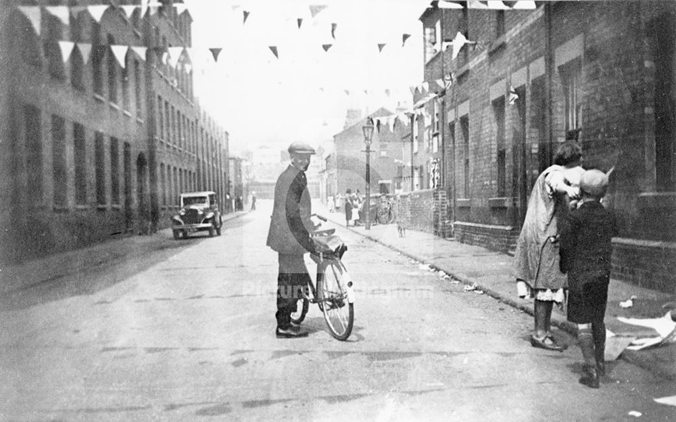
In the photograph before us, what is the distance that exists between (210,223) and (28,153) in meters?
8.47

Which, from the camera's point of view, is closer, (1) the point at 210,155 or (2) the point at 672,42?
(2) the point at 672,42

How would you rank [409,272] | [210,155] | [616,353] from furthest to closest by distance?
[210,155]
[409,272]
[616,353]

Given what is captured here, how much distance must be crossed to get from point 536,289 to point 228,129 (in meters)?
48.1

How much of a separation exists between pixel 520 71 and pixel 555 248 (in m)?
8.16

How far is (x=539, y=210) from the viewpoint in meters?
4.93

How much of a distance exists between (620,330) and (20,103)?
1319cm

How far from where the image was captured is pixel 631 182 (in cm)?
796

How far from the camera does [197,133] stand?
3953 cm

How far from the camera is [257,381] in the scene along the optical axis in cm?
409

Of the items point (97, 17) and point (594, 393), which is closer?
point (594, 393)

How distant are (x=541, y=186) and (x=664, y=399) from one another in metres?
1.99

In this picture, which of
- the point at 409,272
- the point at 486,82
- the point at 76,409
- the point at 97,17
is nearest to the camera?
the point at 76,409

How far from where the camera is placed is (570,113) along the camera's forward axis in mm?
10352

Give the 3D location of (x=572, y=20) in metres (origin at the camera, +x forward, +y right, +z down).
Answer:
(9.59, 4.13, -3.34)

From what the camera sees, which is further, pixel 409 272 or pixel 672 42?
pixel 409 272

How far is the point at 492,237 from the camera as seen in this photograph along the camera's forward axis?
44.2ft

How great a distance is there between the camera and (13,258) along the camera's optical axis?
12.4 metres

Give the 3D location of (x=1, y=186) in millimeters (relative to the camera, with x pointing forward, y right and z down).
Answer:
(12109, -7465, -548)

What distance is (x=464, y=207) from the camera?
15906mm

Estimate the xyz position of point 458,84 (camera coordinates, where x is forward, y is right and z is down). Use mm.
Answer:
(16578, 3667, -3831)

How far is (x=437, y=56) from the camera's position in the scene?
1905cm

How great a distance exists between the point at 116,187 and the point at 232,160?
48.7 metres
